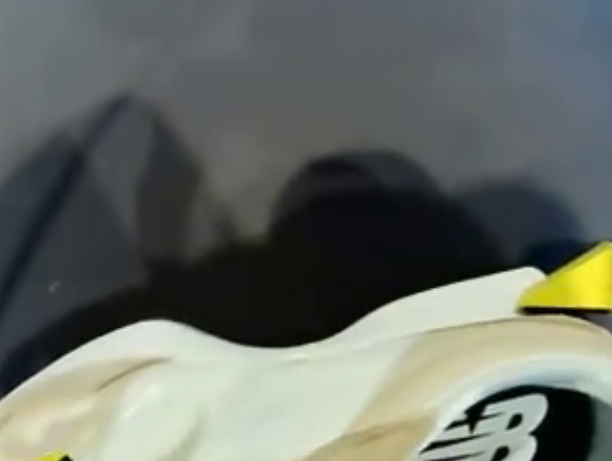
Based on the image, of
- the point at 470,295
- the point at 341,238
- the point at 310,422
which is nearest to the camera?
the point at 310,422

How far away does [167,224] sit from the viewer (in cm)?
17.1

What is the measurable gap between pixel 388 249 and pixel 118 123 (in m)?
0.12

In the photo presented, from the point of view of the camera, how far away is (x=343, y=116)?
17.3cm

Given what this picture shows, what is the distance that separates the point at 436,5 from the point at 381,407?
170 mm

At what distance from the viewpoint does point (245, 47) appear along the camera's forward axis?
174 mm

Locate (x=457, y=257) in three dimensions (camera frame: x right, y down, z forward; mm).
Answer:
(61, 9, 172)

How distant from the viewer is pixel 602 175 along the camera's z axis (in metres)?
0.17

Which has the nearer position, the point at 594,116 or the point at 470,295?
the point at 470,295

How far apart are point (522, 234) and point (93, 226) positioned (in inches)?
7.06

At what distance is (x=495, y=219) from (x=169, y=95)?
0.14 metres

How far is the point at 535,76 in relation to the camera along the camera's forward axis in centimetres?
17.5

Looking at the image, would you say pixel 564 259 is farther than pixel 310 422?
Yes

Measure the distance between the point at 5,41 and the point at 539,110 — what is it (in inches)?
10.03

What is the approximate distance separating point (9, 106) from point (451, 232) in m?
0.20

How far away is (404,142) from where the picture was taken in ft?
0.57

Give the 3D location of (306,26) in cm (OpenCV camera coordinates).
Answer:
(0.3, -8.7, 17.5)

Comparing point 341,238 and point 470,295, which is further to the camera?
point 341,238

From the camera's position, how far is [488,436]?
0.432 feet

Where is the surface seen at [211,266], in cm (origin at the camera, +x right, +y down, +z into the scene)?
(-3.7, 1.4, 17.0)

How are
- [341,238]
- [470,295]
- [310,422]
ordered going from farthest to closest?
[341,238], [470,295], [310,422]

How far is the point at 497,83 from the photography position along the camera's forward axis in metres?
0.17

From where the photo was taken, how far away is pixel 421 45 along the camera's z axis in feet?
0.57
